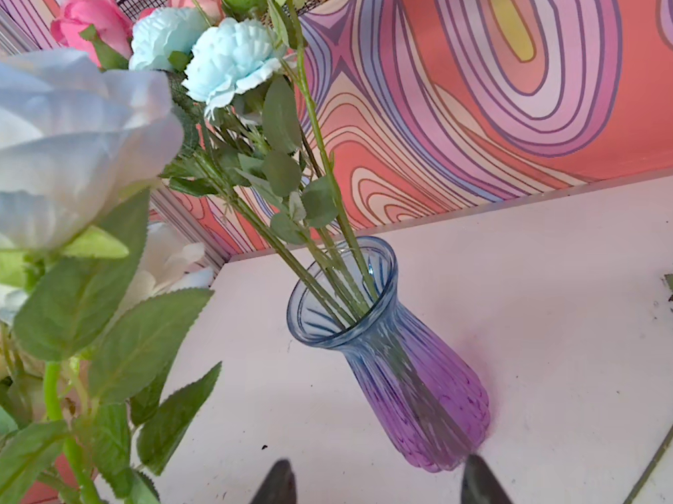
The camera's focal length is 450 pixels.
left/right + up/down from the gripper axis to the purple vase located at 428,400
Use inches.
right: 2.1 in, then down: 8.4 in

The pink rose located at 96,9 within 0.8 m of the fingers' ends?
yep

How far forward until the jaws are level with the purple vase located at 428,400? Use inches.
8.7 in

